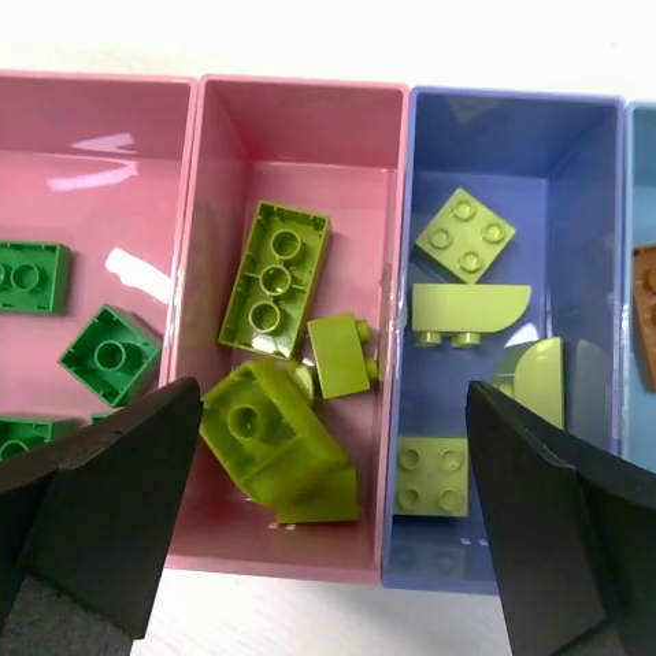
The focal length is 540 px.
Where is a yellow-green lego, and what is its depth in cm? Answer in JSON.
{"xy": [466, 237], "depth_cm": 22.9}
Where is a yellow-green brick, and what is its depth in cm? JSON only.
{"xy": [347, 371], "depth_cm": 21.2}
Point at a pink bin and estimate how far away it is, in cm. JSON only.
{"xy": [314, 145], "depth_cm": 23.4}
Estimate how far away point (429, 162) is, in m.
0.240
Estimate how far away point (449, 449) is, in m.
0.217
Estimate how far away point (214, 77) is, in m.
0.187
